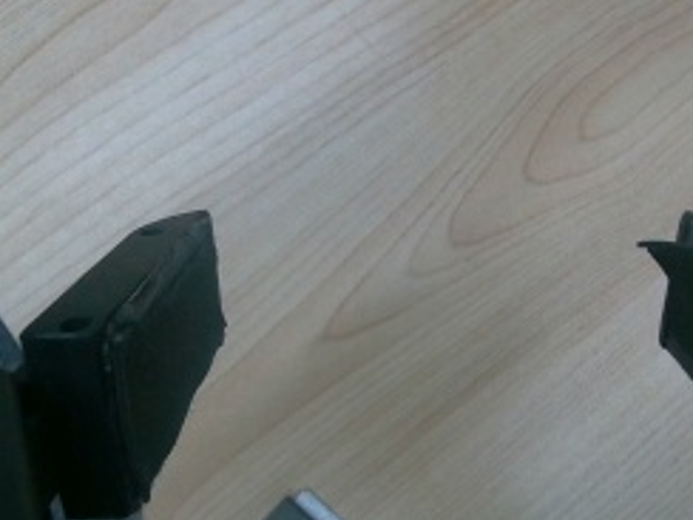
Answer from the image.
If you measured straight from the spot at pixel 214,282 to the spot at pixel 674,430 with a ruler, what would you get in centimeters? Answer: The distance is about 14 centimetres.
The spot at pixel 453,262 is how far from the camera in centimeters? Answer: Maybe 18 centimetres.
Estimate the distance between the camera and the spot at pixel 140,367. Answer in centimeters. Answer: 8 centimetres, roughly.
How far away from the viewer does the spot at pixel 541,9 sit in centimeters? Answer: Approximately 19 centimetres.
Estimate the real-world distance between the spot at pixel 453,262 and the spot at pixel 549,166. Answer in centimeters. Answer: Just about 4 centimetres.
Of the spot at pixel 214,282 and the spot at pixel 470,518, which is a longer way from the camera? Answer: The farther one is the spot at pixel 470,518.
